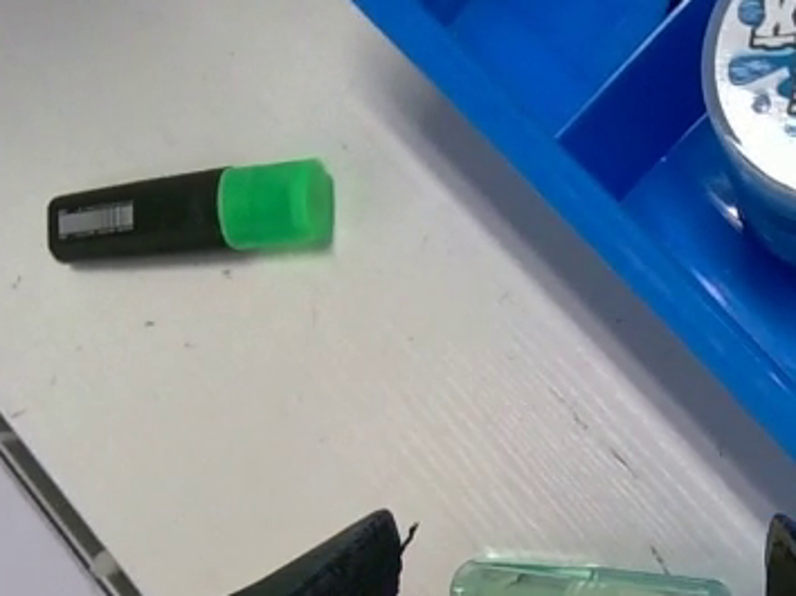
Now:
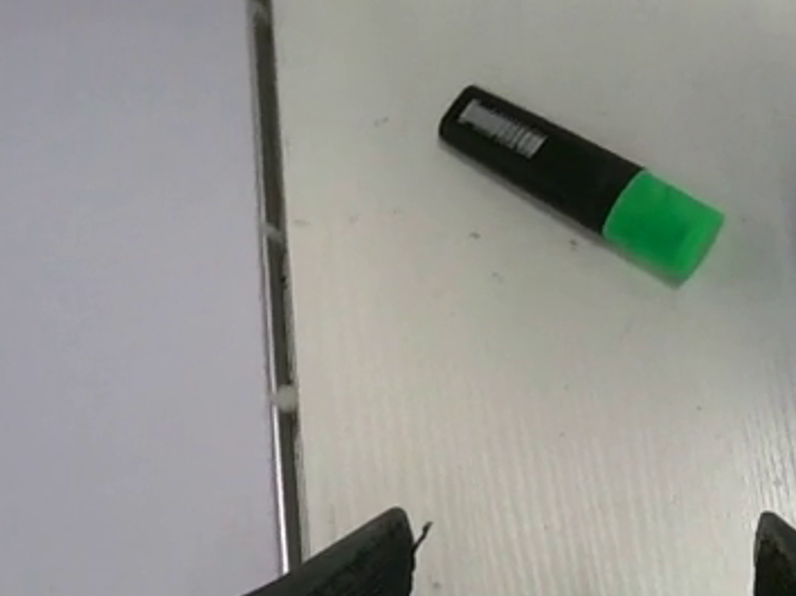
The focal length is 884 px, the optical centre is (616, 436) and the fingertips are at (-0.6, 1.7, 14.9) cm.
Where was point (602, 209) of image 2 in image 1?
[214, 227]
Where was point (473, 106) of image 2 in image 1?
[63, 218]
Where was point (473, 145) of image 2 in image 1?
[91, 249]
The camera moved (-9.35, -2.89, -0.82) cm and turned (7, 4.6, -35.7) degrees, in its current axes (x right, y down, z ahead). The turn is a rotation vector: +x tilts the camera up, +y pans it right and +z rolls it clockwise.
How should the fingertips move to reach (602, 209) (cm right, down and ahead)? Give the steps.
Same point in image 1: (214, 227)
Lens distortion: small
With the camera's turn undone = (214, 227) rotated by (-7, -4.6, 35.7) degrees = (314, 113)
Parallax in x = 314 - 602 = -288 px
Pixels from centre = 314 - 616 = -302 px
Depth = (focal length × move right - pixels from centre × move ahead) / parallax = (884 × (-9.35) - (-302) × (-0.82)) / (-288) = (-8265.4 - 247.64) / (-288) = -8513.04 / (-288) = 29.6 cm
Right of the camera = (x - centre x) × depth / focal length = (602 - 616) × 29.6 / 884 = -0.5 cm
Down from the camera = (y - centre y) × depth / focal length = (209 - 436) × 29.6 / 884 = -7.6 cm
From the fingertips = (right, down, depth) - fingertips = (-0.5, -7.6, 29.6) - (-0.6, 1.7, 14.9) = (0.1, -9.3, 14.7) cm
Is that point where the fingertips would close? no
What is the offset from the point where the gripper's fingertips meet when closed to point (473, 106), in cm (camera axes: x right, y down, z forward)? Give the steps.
Same point in image 1: (63, 218)
Lens distortion: small
With the camera's turn undone = (63, 218) rotated by (-7, -4.6, 35.7) degrees = (195, 16)
Parallax in x = 195 - 473 = -278 px
Pixels from centre = 195 - 616 = -421 px
Depth = (focal length × move right - pixels from centre × move ahead) / parallax = (884 × (-9.35) - (-421) × (-0.82)) / (-278) = (-8265.4 - 345.22) / (-278) = -8610.62 / (-278) = 31.0 cm
Right of the camera = (x - centre x) × depth / focal length = (473 - 616) × 31.0 / 884 = -5.0 cm
Down from the camera = (y - centre y) × depth / focal length = (106 - 436) × 31.0 / 884 = -11.6 cm
From the fingertips = (right, down, depth) - fingertips = (-5.0, -11.6, 31.0) - (-0.6, 1.7, 14.9) = (-4.4, -13.3, 16.1) cm
Is that point where the fingertips would close? no
